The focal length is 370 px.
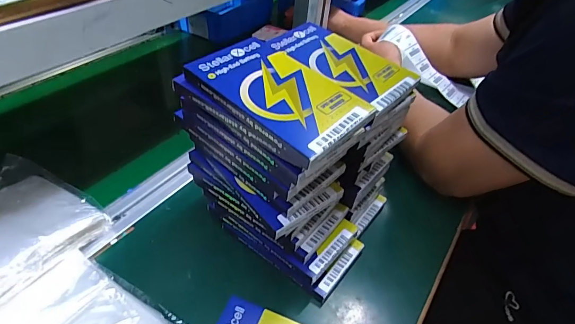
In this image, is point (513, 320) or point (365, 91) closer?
point (365, 91)

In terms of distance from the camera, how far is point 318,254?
1.149ft

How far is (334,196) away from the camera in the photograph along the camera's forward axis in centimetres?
32.7

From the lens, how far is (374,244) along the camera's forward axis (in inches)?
23.85

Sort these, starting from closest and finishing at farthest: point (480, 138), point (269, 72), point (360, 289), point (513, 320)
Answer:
1. point (269, 72)
2. point (480, 138)
3. point (513, 320)
4. point (360, 289)

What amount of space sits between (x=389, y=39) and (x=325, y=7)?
6.36 inches

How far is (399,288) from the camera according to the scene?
58.2cm

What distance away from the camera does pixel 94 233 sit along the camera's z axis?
37.4 centimetres

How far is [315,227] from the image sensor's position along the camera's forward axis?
34.9cm

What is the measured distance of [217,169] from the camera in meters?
0.347

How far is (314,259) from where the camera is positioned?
346mm

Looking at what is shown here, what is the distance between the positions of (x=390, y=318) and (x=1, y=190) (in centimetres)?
55.3

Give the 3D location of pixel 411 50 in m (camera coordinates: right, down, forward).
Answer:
(0.214, -0.191, 0.634)

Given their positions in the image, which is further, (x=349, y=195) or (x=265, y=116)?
(x=349, y=195)

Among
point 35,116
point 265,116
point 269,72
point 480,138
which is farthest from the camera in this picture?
point 35,116

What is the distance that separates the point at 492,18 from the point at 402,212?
1.172 ft

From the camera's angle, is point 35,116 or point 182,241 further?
point 35,116

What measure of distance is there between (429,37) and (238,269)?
1.908 ft

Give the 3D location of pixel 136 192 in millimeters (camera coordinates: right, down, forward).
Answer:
(-179, 36, 436)

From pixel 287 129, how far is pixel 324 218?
5.35 inches

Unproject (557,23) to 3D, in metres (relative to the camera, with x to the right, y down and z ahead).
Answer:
(0.229, -0.118, 0.313)

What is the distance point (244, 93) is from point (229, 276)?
20.9 centimetres

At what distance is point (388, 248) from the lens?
591mm
